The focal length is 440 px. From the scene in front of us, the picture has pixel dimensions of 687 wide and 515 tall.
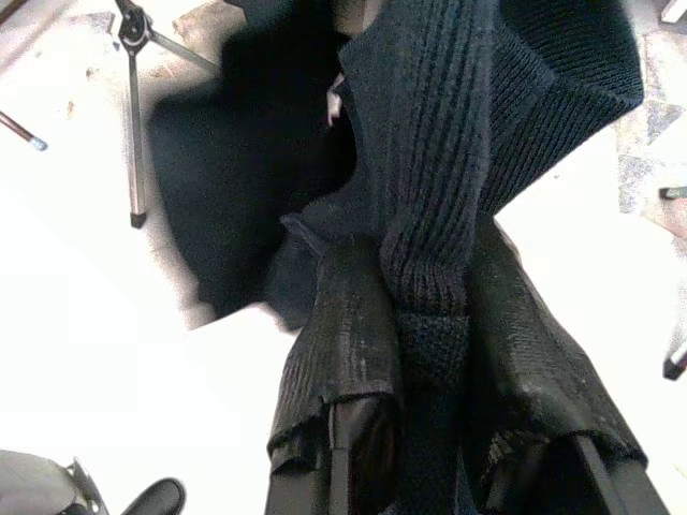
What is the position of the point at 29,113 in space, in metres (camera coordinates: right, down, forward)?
(-0.740, -0.327, 1.024)

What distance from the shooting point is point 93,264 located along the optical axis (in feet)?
2.872

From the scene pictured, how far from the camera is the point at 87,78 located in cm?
107.1

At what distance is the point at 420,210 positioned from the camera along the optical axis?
0.064 metres

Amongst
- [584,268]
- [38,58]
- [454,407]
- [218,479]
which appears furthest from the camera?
[38,58]

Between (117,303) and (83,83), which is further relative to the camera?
(83,83)

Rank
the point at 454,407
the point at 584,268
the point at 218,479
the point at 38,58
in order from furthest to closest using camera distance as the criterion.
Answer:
the point at 38,58 → the point at 584,268 → the point at 218,479 → the point at 454,407

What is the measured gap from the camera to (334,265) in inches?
2.81

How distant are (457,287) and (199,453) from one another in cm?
78.9

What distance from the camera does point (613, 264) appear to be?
0.902m

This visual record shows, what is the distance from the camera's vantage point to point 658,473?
759 mm

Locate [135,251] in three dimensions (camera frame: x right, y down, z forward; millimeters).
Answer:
(-424, -1, 887)

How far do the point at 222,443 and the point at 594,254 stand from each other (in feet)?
2.667

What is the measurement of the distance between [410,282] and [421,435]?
0.024 m

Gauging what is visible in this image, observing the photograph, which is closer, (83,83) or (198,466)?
(198,466)

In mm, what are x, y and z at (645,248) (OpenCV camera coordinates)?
(636, -8, 917)

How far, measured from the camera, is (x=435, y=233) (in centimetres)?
6.5

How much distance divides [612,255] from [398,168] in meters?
1.009

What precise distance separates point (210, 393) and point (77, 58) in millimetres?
918

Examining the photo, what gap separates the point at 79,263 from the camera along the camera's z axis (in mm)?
875

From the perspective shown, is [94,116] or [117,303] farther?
[94,116]

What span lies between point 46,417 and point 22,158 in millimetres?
581

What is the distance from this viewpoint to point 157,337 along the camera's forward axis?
0.815m
